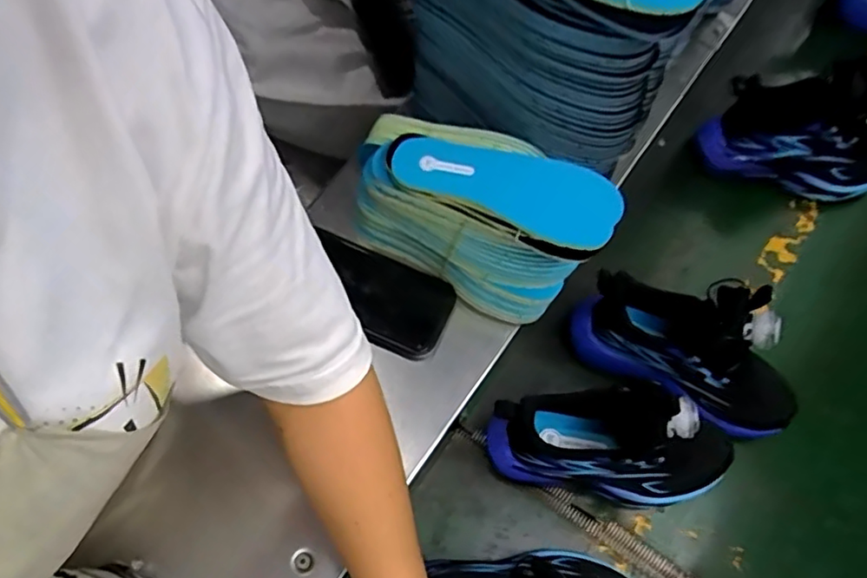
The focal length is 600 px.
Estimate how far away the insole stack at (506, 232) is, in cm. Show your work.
Opposite edges: (360, 147), (600, 249)
Actual span: about 22.0 cm
Span in the image = sqrt((600 - 360)^2 + (249 - 147)^2) = 261 px
Depth = focal length * actual span / span in the image = 600 * 22.0 / 261 = 50.6 cm
